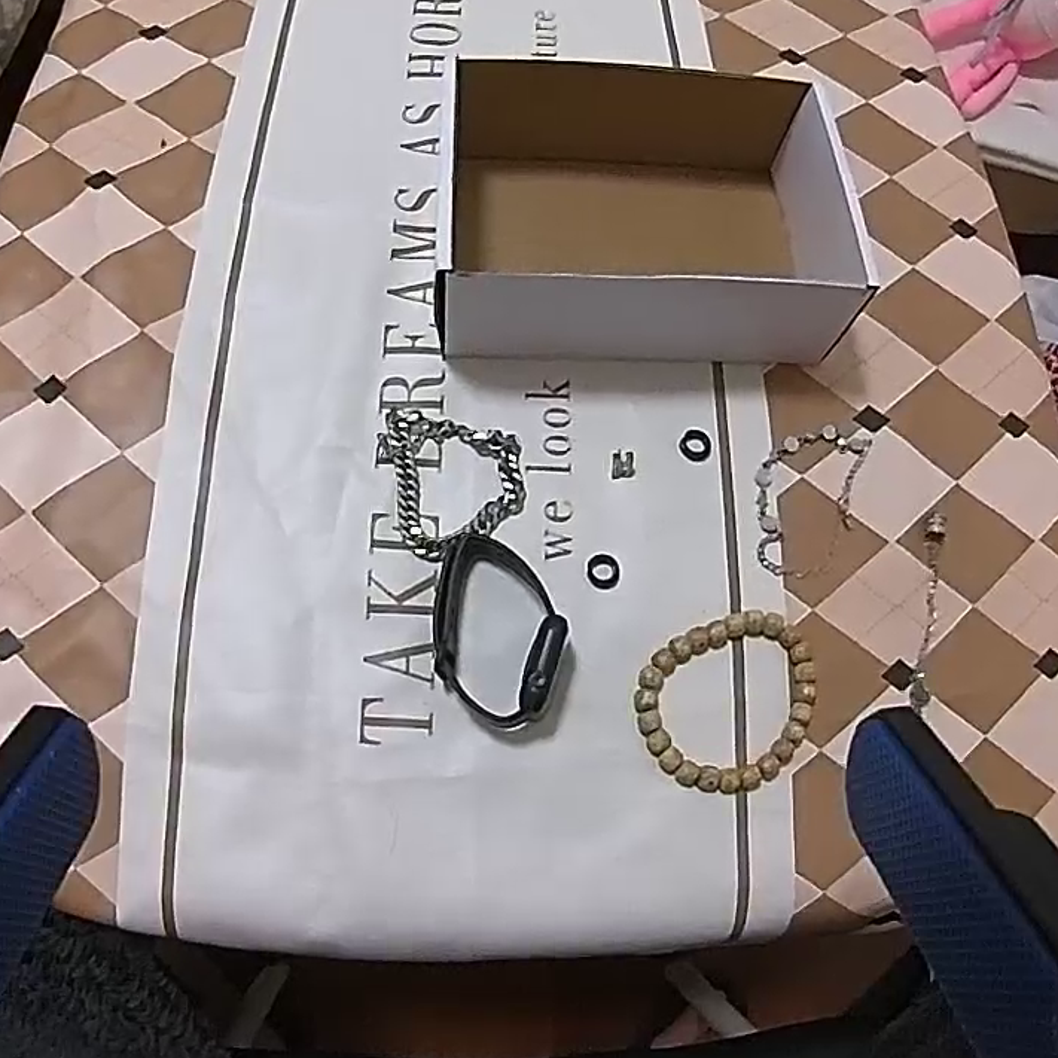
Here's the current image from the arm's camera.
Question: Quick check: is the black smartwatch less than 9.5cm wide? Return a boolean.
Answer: true

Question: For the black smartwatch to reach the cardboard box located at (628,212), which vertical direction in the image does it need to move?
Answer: up

